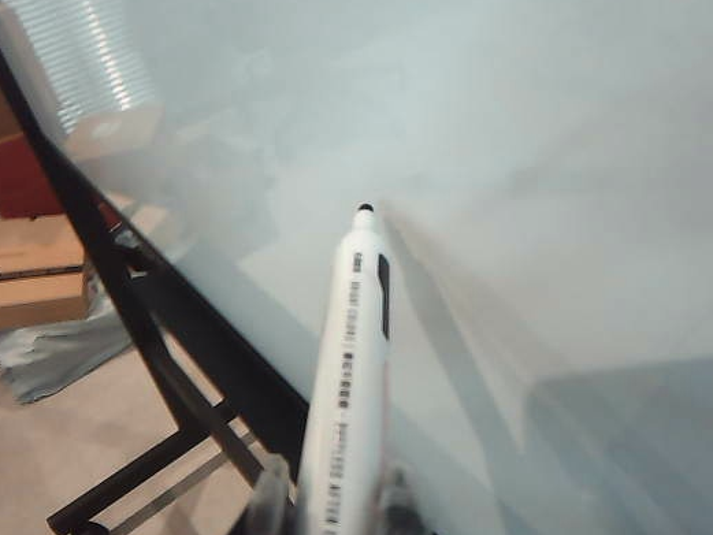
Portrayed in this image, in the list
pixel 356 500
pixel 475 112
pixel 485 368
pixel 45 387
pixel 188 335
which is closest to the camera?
pixel 356 500

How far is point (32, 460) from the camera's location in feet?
4.998

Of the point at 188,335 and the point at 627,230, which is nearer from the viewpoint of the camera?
the point at 627,230

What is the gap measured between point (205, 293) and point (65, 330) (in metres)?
1.396

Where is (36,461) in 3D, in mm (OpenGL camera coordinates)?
(-741, -449, -1516)

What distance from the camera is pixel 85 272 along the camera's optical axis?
1821mm

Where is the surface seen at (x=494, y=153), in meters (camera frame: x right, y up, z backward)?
(0.035, 0.029, -0.157)

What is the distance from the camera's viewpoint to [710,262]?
0.120 m

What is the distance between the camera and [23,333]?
1727mm

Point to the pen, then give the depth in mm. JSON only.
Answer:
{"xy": [344, 396], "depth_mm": 108}

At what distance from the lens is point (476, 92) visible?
152 mm

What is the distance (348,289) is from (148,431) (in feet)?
4.965

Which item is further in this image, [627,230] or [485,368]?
[485,368]

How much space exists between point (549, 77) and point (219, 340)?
1.291 ft

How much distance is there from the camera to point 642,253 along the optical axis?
0.133 m

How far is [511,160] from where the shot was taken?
0.153m

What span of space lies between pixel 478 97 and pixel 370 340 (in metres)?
0.071

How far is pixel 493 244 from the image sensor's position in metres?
0.174
